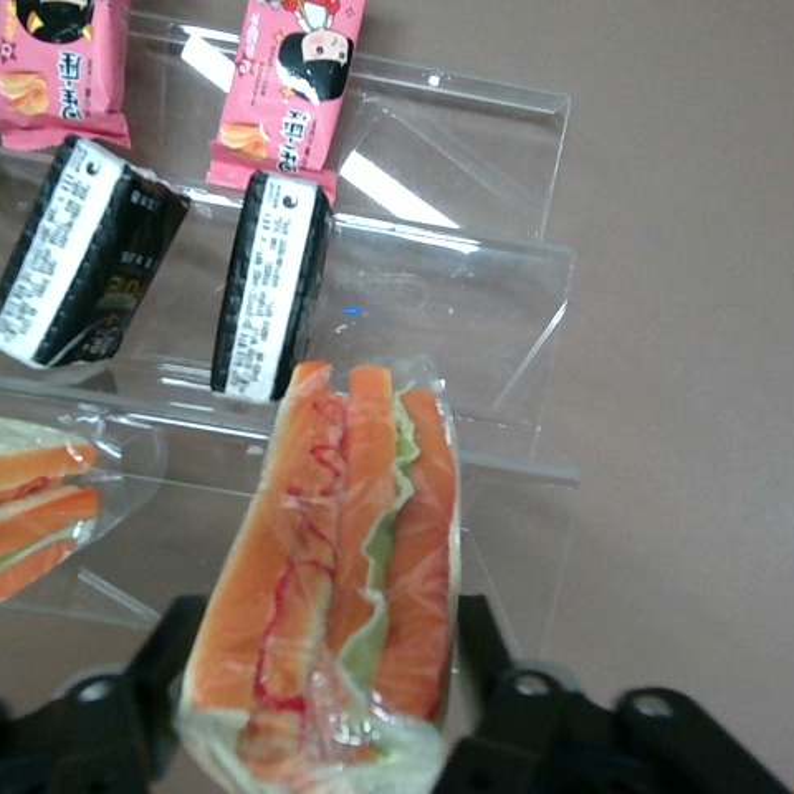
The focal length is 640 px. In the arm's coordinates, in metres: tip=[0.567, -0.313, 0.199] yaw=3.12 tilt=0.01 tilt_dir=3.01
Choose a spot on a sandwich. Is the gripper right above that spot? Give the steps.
Sandwich: at (315, 679)
Where the gripper would land: (336, 616)
Gap right in the picture ≈ -0.001 m
Gap up in the picture ≈ 0.008 m (measured in the arm's xy plane; from this camera angle, the point appears below the landing spot)
Picture right, in the arm's axes = (cos(yaw), sin(yaw)) = (cos(3.12), sin(3.12)) = (-1.000, 0.022)
Picture up, in the arm's axes = (-sin(yaw), cos(yaw)) = (-0.022, -1.000)
Move = gap right × picture right + gap up × picture up = -0.001 × (-1.000, 0.022) + 0.008 × (-0.022, -1.000) = (0.001, -0.008) m
New position = tip + move = (0.567, -0.313) + (0.001, -0.008) = (0.568, -0.321) m
Length of the move = √(0.001² + (-0.008)²) = 0.008 m
Lined up (within 0.02 m)? 0.008 < 0.02, so yes
